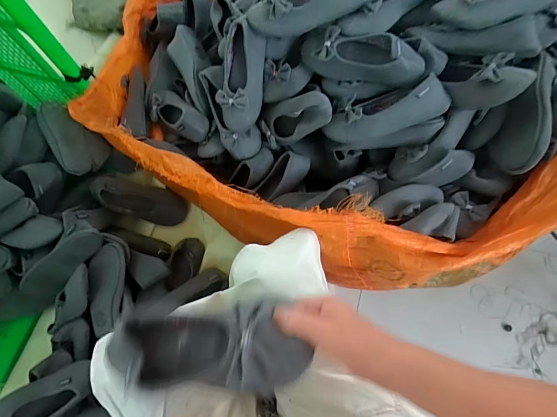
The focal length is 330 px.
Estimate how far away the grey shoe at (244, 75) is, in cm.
73.9
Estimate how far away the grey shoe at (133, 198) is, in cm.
89.7
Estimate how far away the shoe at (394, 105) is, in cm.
67.1
